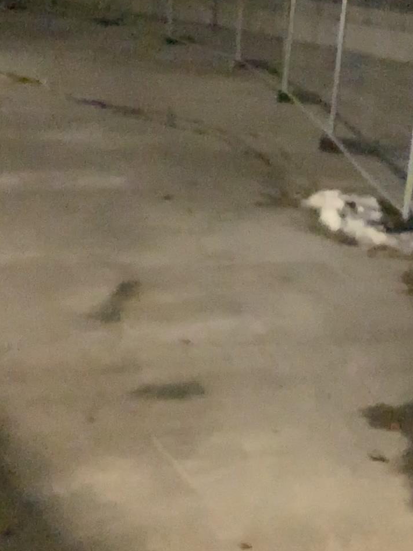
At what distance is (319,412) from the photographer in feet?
15.4

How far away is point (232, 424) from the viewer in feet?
14.8

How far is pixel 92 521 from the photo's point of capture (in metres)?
3.72

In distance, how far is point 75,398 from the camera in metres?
4.62
